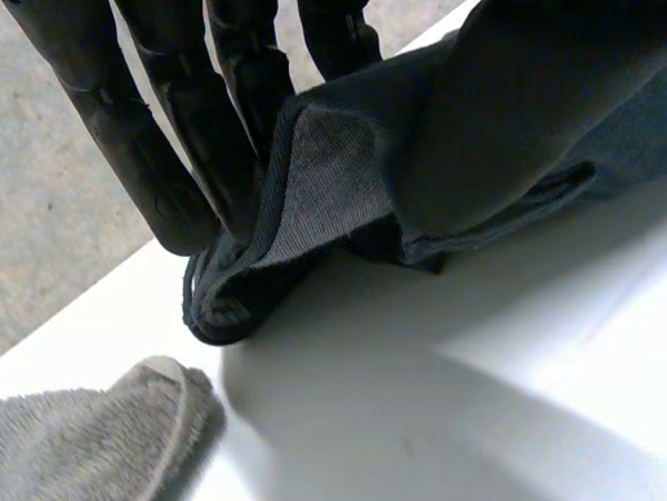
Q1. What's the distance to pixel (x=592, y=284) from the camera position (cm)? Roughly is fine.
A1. approx. 18cm

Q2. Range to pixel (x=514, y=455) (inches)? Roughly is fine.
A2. approx. 6in

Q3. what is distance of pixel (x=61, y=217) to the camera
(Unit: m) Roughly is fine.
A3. approx. 0.56m

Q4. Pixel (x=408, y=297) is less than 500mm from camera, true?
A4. yes

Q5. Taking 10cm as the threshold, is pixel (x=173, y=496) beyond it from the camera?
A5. yes

